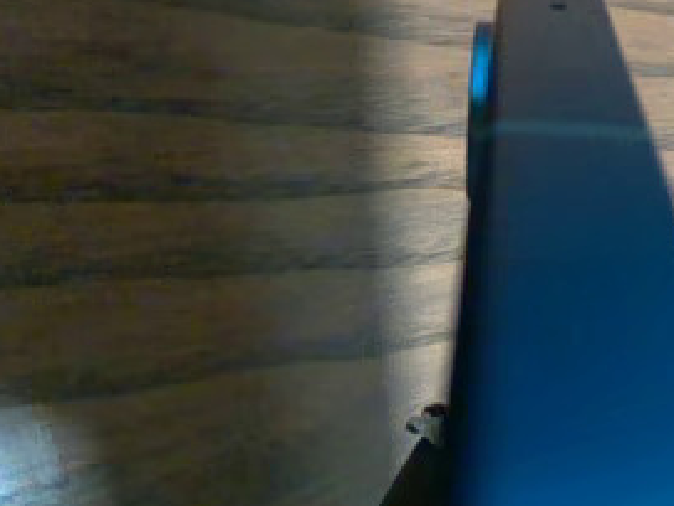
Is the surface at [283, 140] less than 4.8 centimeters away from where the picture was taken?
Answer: no
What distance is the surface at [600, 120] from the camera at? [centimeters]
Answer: roughly 7.2 centimeters
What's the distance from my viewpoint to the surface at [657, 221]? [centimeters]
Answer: roughly 6.1 centimeters
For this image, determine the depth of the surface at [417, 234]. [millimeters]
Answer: roughly 125 millimeters
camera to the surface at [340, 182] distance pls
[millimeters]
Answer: roughly 113 millimeters
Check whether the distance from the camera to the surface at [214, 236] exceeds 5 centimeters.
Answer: yes
